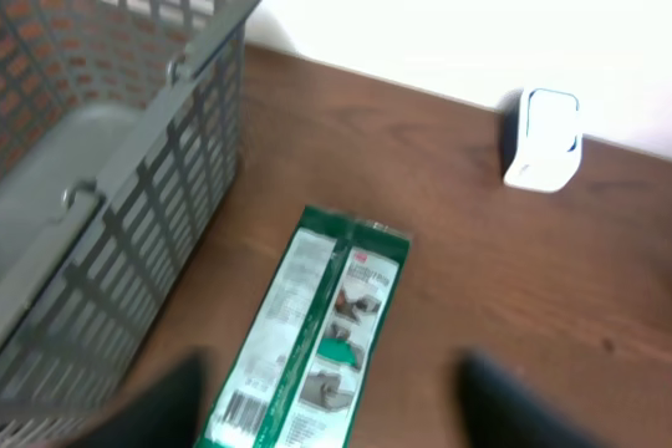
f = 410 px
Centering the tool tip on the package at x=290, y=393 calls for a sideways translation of 1.5 inches left.
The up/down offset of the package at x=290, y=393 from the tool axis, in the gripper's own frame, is 10.2 inches down.
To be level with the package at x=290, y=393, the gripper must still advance 8.6 inches.
